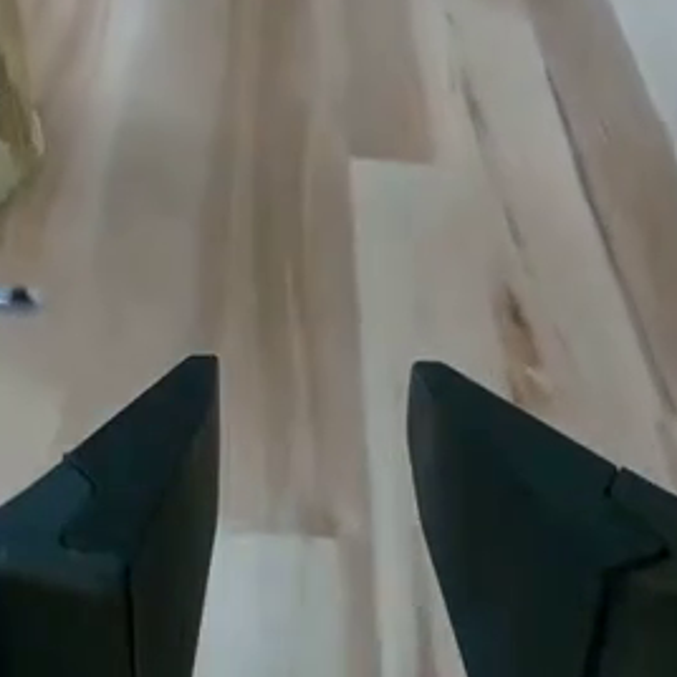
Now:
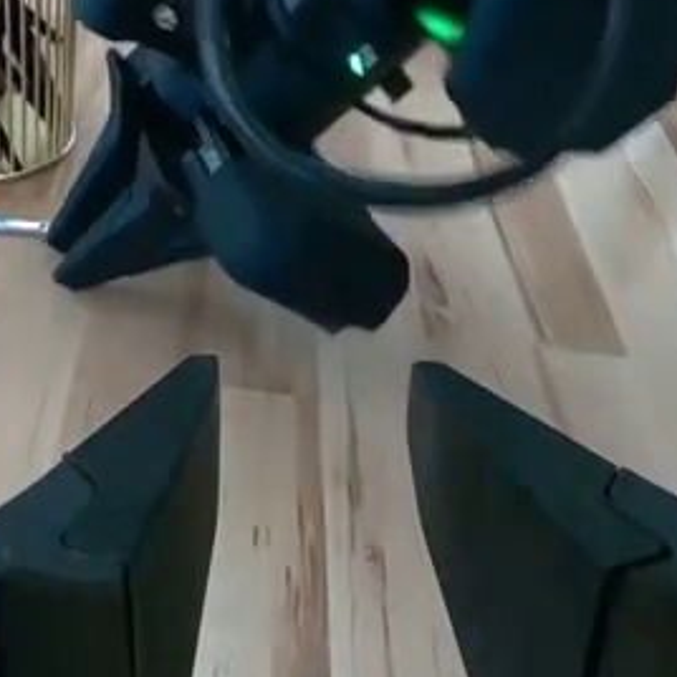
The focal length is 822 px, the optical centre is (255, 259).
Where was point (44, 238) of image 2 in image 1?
[2, 311]
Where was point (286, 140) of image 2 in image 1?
moved
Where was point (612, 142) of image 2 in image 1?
moved
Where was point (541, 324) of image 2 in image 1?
[667, 381]
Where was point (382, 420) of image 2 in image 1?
hidden
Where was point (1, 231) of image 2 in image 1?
out of view
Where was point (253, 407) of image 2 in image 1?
[284, 564]
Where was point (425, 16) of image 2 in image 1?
moved
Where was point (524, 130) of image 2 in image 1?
moved
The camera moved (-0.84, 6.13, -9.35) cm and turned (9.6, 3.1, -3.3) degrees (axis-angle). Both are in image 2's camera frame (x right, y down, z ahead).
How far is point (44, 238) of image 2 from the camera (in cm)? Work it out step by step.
Match in image 1: (2, 311)
Lens distortion: small
Corrected for the turn = (2, 311) rotated by (-9.6, -3.1, 3.3) degrees = (-61, 438)
Disparity in y = 438 - 238 = 200 px
Pixels from centre = 438 - 259 = 179 px
Depth = (focal length * move down - pixels from centre * move ahead) / disparity = (822 * 6.13 - 179 * (-9.35)) / 200 = (5038.86 - (-1673.65)) / 200 = 6712.51 / 200 = 33.6 cm
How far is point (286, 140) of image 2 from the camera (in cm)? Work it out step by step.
Match in image 1: it moved, so can't triangulate
Depth ≈ 27.0 cm
